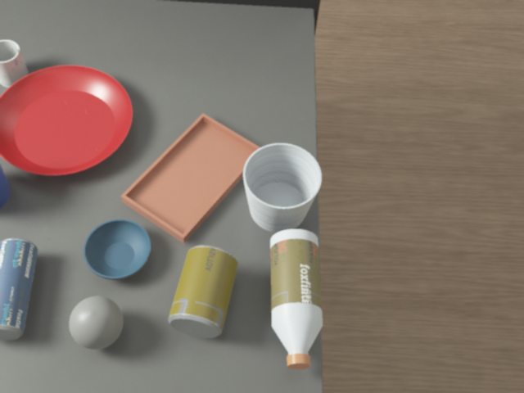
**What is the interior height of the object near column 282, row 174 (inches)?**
around 3.4 inches

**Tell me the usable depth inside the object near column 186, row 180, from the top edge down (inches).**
around 0.5 inches

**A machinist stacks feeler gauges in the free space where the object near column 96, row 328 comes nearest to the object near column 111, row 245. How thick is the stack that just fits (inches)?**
around 1.3 inches

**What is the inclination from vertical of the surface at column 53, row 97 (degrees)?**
around 90°

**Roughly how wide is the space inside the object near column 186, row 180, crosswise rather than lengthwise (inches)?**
around 4.5 inches

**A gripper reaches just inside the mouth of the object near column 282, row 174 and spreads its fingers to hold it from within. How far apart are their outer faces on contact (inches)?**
around 4.3 inches

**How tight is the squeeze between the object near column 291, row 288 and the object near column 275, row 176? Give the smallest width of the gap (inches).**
around 0.9 inches

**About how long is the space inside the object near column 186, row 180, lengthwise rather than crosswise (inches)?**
around 7.7 inches

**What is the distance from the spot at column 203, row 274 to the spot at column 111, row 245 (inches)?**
around 7.0 inches

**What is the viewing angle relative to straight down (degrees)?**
around 32°

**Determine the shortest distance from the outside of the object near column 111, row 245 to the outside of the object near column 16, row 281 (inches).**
around 2.6 inches

